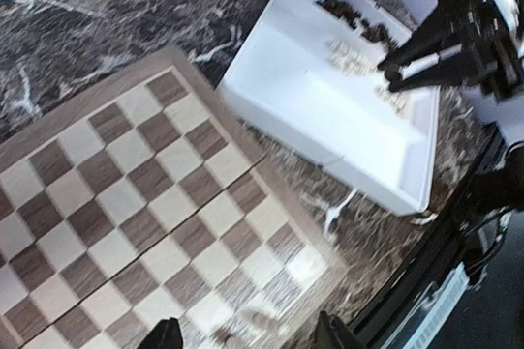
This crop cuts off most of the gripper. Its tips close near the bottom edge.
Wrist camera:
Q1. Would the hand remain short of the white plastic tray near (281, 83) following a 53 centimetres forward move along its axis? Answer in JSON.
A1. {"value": false}

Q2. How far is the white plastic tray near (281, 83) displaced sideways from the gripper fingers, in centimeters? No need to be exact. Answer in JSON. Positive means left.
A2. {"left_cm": -4}

